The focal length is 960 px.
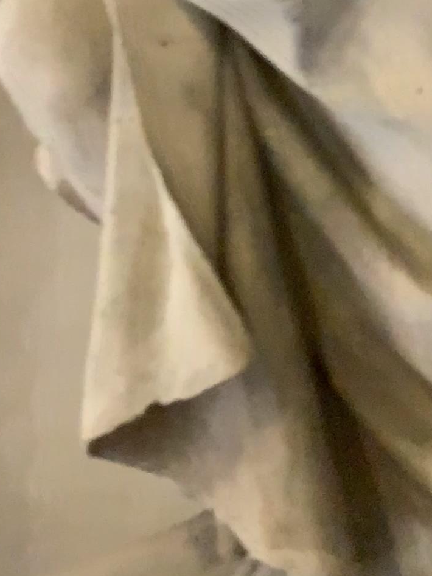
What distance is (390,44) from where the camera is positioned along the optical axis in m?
1.01

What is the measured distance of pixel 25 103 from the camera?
1.33 metres

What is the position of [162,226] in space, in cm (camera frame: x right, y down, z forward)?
(-7, -8, 119)

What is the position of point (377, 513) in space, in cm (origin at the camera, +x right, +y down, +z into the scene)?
(23, 33, 142)

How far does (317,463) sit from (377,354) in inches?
6.8

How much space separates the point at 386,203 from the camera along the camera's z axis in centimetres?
118

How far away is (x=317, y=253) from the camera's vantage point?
1.28 metres

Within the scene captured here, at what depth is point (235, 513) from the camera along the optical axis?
1274mm

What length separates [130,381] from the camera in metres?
1.21

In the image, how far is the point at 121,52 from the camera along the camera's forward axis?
1.22 meters

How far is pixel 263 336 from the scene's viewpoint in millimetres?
1211

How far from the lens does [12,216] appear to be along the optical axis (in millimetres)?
2539

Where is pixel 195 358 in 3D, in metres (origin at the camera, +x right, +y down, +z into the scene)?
(-0.02, 0.08, 1.15)
